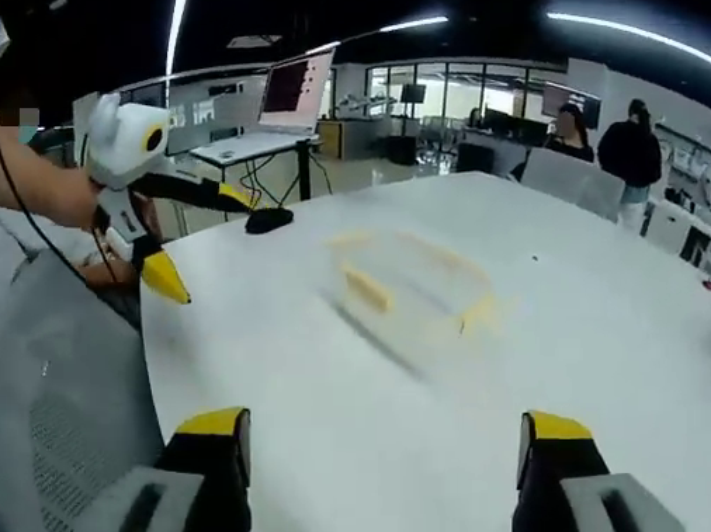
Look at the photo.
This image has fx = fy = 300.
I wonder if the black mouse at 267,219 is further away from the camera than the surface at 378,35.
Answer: no
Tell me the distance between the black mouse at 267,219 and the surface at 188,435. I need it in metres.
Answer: 0.516 m
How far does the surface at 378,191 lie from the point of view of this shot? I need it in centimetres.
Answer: 78.4 cm
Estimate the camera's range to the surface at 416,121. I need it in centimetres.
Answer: 470.5 cm
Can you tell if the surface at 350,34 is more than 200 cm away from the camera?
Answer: yes
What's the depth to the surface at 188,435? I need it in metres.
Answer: 0.076 m
